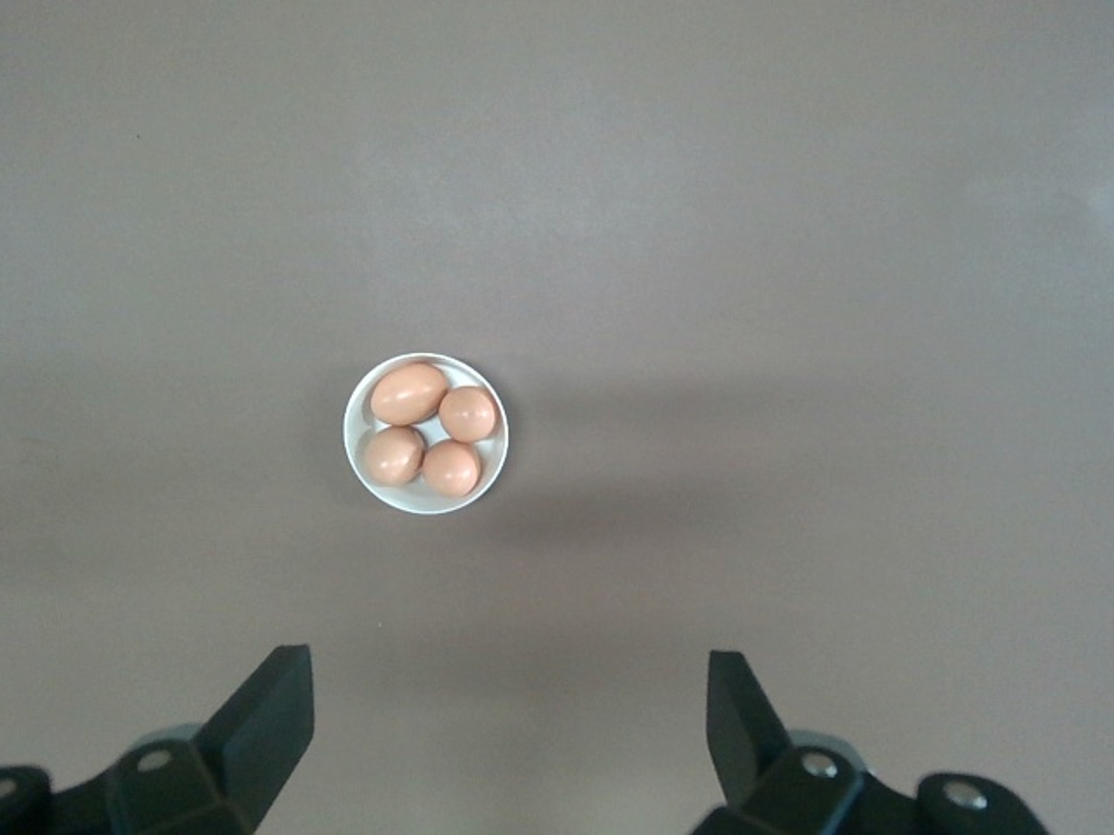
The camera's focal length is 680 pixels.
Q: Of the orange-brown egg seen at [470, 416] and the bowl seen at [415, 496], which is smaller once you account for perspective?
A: orange-brown egg
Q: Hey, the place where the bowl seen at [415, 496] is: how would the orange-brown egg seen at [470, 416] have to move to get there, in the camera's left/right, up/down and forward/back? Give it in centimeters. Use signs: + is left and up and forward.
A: 4.4, -5.9, 2.1
